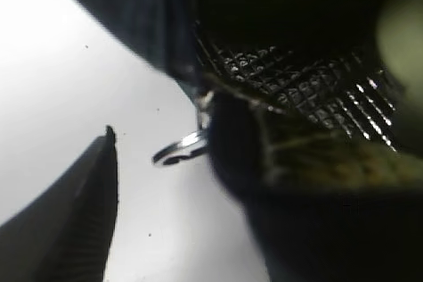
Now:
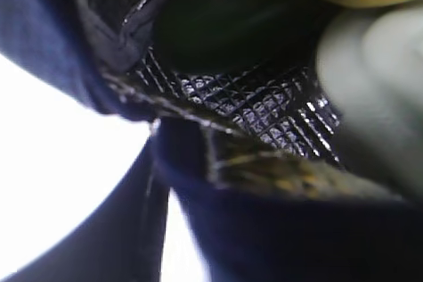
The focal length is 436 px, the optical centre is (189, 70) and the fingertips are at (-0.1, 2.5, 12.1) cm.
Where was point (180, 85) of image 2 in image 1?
[223, 63]
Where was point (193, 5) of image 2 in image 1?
out of view
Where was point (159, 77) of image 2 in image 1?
[202, 54]
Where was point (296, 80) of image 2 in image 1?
[344, 61]
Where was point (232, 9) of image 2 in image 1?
out of view
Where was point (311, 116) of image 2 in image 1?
[360, 98]
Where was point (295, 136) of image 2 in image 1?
[343, 119]
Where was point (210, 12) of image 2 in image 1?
out of view
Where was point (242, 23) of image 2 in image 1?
out of view
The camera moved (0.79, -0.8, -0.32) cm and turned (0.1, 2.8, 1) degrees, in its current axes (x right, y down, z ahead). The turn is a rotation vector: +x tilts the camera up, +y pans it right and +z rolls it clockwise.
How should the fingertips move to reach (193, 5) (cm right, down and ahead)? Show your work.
Same point in image 1: out of view, so can't triangulate
Depth: about 15.5 cm
Right of the camera = (x - centre x) * depth / focal length = (193 - 189) * 15.5 / 436 = 0.1 cm
Down from the camera = (y - centre y) * depth / focal length = (5 - 70) * 15.5 / 436 = -2.3 cm
Offset = (right, down, depth) - fingertips = (0.1, -2.3, 15.5) - (-0.1, 2.5, 12.1) = (0.2, -4.8, 3.4) cm
Between the fingers? no
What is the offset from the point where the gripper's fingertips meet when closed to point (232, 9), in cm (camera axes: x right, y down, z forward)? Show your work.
Same point in image 1: out of view, so can't triangulate
Depth: about 14.9 cm
Right of the camera = (x - centre x) * depth / focal length = (232 - 189) * 14.9 / 436 = 1.5 cm
Down from the camera = (y - centre y) * depth / focal length = (9 - 70) * 14.9 / 436 = -2.1 cm
Offset = (right, down, depth) - fingertips = (1.5, -2.1, 14.9) - (-0.1, 2.5, 12.1) = (1.6, -4.6, 2.8) cm
Between the fingers? no
